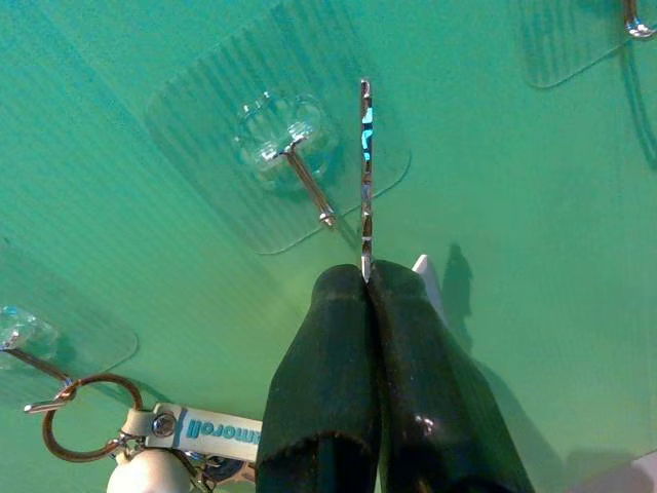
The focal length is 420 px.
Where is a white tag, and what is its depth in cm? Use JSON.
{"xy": [203, 431], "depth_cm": 14.9}
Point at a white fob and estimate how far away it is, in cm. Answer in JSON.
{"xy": [154, 471], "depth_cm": 13.4}
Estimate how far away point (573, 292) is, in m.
0.155
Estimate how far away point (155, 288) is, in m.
0.123
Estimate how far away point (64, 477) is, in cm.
15.8
